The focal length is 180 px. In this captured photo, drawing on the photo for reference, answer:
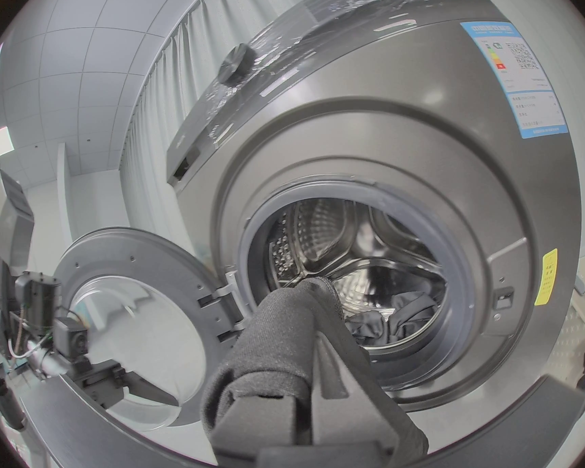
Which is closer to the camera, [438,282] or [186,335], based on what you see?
[186,335]

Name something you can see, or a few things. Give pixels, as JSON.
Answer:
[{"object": "cloth", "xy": [281, 338]}]

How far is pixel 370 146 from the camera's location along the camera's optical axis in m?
0.139

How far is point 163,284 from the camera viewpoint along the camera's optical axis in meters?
0.258

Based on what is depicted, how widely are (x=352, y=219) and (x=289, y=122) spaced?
1.080 ft

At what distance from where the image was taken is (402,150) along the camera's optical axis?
0.125 meters

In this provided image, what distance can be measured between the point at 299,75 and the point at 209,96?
6.44 inches

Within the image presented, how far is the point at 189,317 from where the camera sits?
0.890 ft

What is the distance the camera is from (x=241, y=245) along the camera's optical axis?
263 mm

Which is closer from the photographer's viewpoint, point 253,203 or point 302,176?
point 302,176

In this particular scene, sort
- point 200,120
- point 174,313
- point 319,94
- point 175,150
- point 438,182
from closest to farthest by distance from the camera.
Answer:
point 438,182 → point 319,94 → point 200,120 → point 174,313 → point 175,150

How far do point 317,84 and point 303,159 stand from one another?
0.250 feet

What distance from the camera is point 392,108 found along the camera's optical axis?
11.3 cm

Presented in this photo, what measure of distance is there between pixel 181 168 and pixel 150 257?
0.573ft

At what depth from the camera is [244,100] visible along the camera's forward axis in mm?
179

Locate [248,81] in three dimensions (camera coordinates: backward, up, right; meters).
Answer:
(-0.162, 0.174, -0.051)

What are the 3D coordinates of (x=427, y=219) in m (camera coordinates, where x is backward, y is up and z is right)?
(-0.124, 0.012, 0.112)

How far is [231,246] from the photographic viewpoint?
0.962 ft
